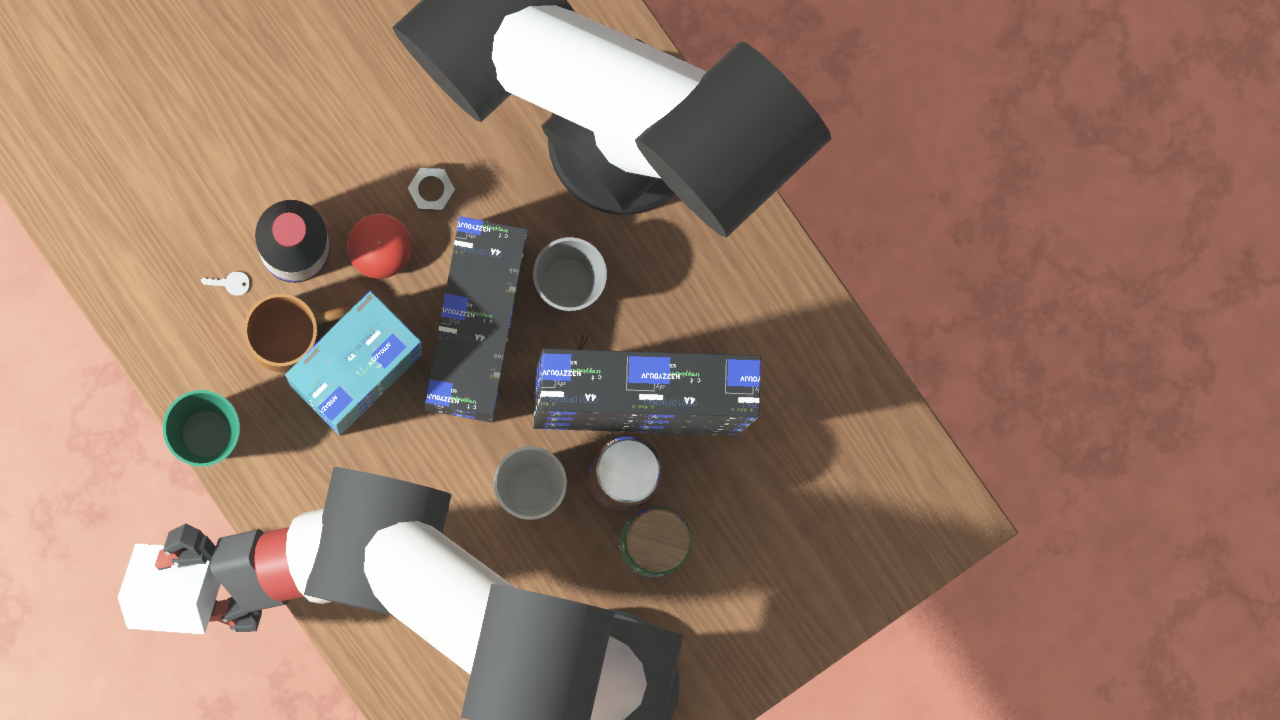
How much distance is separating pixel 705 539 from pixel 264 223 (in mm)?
518

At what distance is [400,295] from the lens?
14.272 ft

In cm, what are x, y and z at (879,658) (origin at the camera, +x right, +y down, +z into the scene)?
(26.7, 33.2, 514.2)

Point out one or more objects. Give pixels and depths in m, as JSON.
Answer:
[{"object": "cup", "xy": [569, 274], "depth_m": 4.355}]

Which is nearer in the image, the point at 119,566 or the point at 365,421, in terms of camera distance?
the point at 365,421

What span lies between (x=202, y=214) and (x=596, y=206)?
1.218 ft

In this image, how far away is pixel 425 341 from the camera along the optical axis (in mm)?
4348

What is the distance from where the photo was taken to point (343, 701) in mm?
5111

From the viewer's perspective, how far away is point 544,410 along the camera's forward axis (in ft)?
13.309

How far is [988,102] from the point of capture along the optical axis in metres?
5.192

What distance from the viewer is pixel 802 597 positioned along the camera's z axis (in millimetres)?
4347

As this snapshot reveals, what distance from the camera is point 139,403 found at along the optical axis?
512.4 centimetres

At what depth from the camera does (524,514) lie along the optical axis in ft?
14.010

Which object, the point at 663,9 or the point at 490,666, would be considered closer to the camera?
the point at 490,666

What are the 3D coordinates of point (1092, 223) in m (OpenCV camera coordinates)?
(0.508, -0.153, 5.187)

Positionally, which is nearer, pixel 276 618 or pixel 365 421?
pixel 365 421

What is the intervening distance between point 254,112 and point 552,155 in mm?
285

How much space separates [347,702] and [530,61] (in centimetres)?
143.8
